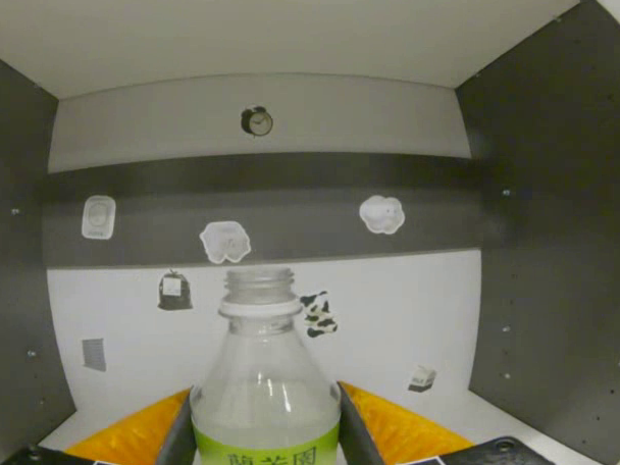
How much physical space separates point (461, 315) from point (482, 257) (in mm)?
77

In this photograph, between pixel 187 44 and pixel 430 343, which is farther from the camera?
pixel 430 343

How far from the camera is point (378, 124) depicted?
32.0cm

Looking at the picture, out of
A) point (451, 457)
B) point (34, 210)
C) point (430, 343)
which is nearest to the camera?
point (451, 457)

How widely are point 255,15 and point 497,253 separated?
34.3cm

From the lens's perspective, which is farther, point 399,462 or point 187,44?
point 187,44

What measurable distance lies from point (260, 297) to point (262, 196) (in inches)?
7.45

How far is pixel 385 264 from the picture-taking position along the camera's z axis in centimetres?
31.3

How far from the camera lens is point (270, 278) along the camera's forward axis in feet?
0.391

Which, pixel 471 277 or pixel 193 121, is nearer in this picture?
pixel 193 121

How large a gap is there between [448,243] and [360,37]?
24.9 centimetres

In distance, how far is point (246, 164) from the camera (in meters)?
0.291

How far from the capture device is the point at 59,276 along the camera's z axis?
0.247m

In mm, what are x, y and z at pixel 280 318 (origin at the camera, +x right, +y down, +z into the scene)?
(-10, 37, 117)

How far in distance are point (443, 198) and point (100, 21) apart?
1.232ft

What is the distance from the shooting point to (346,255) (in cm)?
30.5

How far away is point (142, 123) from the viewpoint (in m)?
0.272

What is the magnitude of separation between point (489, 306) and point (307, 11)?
0.371 metres

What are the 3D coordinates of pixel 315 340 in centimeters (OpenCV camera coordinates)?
(0.7, 11.6, 29.6)

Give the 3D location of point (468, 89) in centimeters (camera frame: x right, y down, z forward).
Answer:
(19.2, -19.1, 31.8)

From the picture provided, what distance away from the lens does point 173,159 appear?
27.7cm

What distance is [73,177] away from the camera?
255 mm

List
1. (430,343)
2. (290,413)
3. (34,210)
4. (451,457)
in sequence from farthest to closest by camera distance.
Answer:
(430,343) → (34,210) → (290,413) → (451,457)
